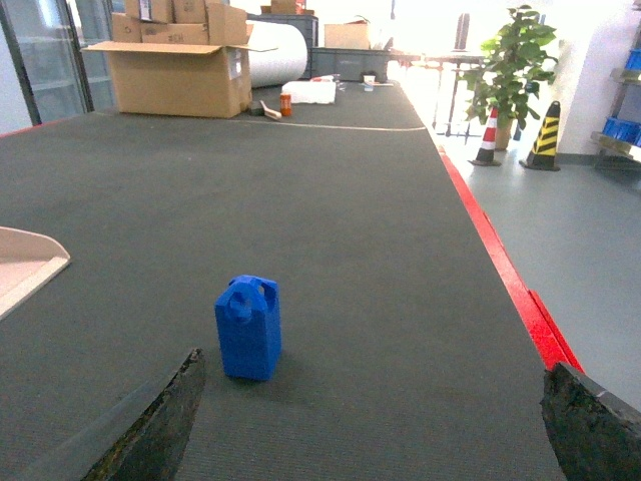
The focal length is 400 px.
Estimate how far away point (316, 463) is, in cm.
29.9
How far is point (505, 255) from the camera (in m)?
0.597
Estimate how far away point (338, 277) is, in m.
0.535
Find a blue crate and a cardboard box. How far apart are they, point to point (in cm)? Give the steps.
Blue crate: at (247, 308), depth ≈ 34.1 cm
Cardboard box: at (125, 27), depth ≈ 143.8 cm
Offset in the image plane ≈ 109.2 cm
Depth offset = 143.8 − 34.1 = 109.7 cm
Distance = √(offset in the image plane² + depth offset²) = √(109.2² + 109.7²) = 154.8 cm
